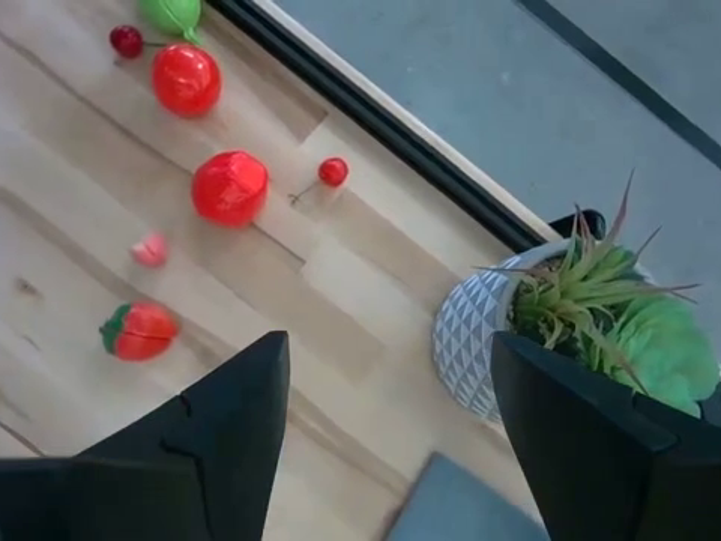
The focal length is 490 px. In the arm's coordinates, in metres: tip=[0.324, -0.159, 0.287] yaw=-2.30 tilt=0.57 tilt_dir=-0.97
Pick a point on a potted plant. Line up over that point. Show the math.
Potted plant: pixel (585, 325)
Where the gripper would land: (315, 359)
Gap right in the picture ≈ 0.135 m
Gap up in the picture ≈ 0.016 m
Picture right, in the arm's axes = (cos(yaw), sin(yaw)) = (cos(-2.30), sin(-2.30)) = (-0.666, -0.746)
Picture up, in the arm's axes = (-sin(yaw), cos(yaw)) = (0.746, -0.666)
Move = gap right × picture right + gap up × picture up = 0.135 × (-0.666, -0.746) + 0.016 × (0.746, -0.666) = (-0.078, -0.111) m
New position = tip + move = (0.324, -0.159) + (-0.078, -0.111) = (0.246, -0.270) m
Distance to move = √((-0.078)² + (-0.111)²) = 0.136 m
Lined up already (within 0.02 m)? 0.136 ≥ 0.02, so no
